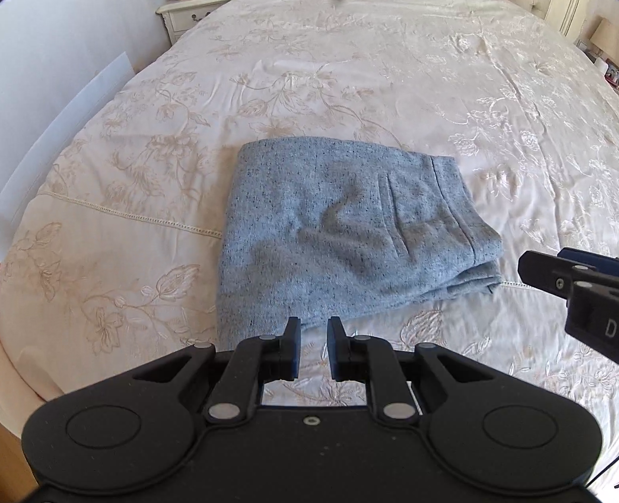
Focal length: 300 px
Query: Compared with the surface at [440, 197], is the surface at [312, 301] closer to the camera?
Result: Yes.
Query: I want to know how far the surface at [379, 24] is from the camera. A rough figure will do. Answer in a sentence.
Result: The camera is separated from the surface at [379, 24] by 623 millimeters.
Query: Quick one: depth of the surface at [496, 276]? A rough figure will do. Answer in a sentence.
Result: The photo places the surface at [496, 276] at a depth of 270 millimeters.
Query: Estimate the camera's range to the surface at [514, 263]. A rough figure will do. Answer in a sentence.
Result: As far as I can tell, the surface at [514, 263] is 305 millimeters from the camera.
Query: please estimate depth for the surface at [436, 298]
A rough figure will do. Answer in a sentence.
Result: The surface at [436, 298] has a depth from the camera of 288 millimeters.
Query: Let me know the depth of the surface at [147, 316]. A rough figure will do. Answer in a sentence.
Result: Seen from the camera, the surface at [147, 316] lies at a depth of 280 millimeters.
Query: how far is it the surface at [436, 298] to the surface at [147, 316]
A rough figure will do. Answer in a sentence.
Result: Measured in 3D, the distance from the surface at [436, 298] to the surface at [147, 316] is 317 millimeters.
